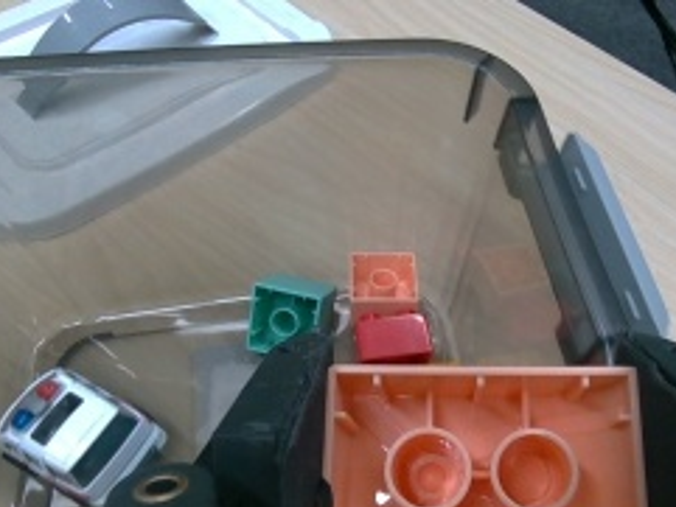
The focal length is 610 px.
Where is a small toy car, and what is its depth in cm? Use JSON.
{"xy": [74, 435], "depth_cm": 22.4}
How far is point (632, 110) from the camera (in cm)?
40.3
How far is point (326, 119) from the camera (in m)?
0.23
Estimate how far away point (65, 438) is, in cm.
22.3
